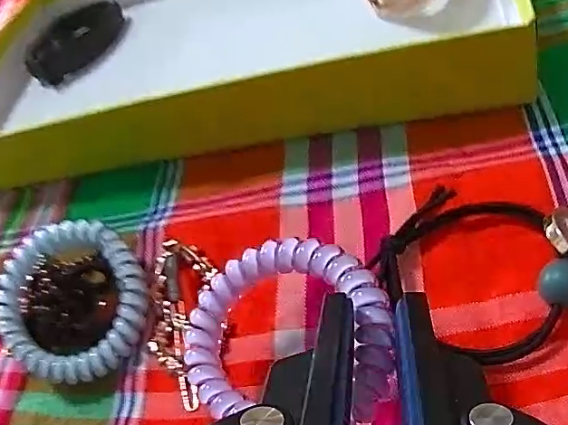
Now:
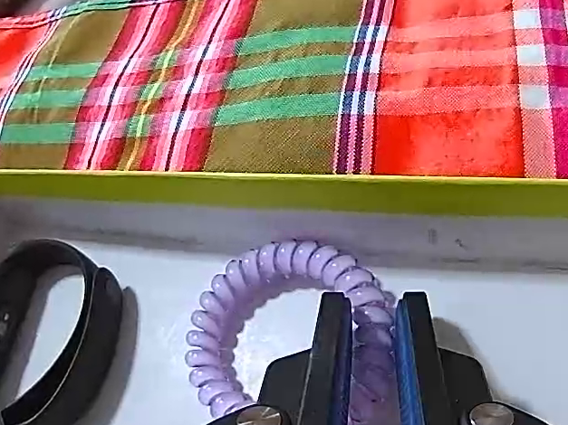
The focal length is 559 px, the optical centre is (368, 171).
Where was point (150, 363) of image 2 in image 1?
[135, 29]
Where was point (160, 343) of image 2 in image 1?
[140, 22]
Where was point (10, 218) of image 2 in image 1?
[59, 14]
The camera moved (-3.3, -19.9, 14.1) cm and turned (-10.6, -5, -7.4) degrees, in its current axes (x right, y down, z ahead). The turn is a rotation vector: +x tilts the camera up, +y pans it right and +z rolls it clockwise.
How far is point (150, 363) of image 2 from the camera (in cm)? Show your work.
Match in image 1: (135, 29)
Lens distortion: too large to triangulate
Depth by eye ≈ 13.5 cm
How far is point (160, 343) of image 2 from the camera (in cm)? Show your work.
Match in image 1: (140, 22)
Lens distortion: too large to triangulate
Depth by eye ≈ 13.8 cm
